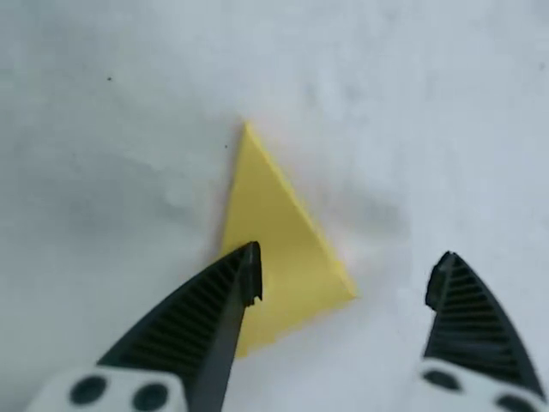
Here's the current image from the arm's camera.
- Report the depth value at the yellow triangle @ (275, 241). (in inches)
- 5.3 inches or so.
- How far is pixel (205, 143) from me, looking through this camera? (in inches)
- Estimated at 5.0 inches.
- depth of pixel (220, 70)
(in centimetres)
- It's 11.9 centimetres away.
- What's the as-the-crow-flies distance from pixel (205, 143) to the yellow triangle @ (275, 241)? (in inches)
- Estimated: 1.6 inches.
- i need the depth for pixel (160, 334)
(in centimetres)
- 9.1 centimetres, roughly.
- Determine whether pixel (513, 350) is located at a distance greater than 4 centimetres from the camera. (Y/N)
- Y
